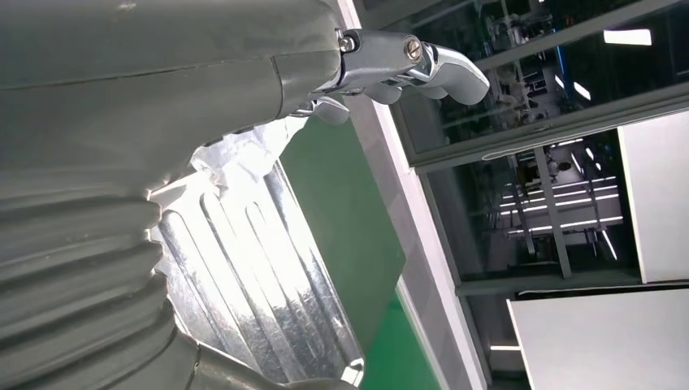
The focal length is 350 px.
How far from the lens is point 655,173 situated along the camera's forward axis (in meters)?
2.472

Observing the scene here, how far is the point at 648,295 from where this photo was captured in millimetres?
2684

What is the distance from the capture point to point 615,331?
9.388ft

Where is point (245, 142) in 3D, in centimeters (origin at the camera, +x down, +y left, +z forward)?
(-3.7, 6.5, 23.7)

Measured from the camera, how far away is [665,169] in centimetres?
244.6

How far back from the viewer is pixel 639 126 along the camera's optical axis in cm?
244.2

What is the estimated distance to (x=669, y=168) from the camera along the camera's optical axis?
95.93 inches

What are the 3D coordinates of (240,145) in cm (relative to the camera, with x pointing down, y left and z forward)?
(-3.5, 6.8, 23.5)

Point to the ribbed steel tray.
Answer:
(243, 276)

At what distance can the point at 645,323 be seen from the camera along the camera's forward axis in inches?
108.41

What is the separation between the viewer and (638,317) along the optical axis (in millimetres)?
2755
